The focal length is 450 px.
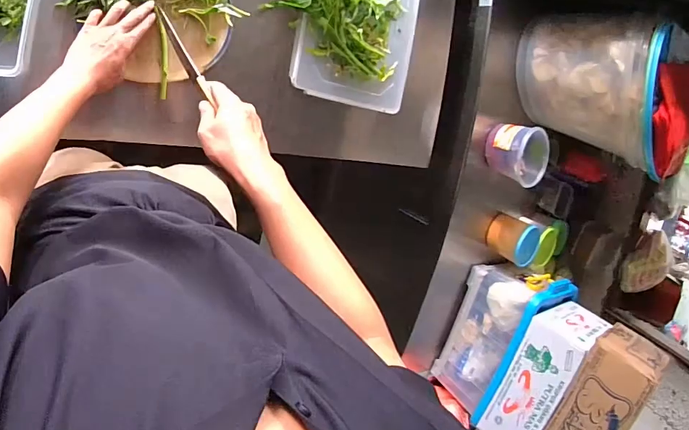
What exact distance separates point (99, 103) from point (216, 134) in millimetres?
296

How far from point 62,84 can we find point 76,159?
173 mm

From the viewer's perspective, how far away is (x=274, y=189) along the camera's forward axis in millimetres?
502

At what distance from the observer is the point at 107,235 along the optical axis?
37.8cm

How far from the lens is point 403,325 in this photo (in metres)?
1.31

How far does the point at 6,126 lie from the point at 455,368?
1308mm

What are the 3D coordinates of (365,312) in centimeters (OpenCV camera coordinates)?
(2.8, 11.0, 50.5)

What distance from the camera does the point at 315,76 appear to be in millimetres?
823

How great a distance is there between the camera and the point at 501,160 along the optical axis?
3.551ft

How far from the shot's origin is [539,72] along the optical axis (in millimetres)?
1036

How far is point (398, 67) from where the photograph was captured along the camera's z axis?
0.93 metres

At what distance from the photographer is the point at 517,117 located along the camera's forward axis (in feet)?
3.74

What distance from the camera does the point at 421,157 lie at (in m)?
1.12

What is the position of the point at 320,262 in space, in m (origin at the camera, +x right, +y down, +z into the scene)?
(-0.026, 0.053, 0.496)

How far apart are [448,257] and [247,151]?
2.719 ft

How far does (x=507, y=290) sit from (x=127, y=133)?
102.9cm

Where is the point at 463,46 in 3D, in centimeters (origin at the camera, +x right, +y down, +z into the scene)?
(32.7, -41.3, 105.7)

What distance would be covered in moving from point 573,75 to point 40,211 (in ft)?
3.65
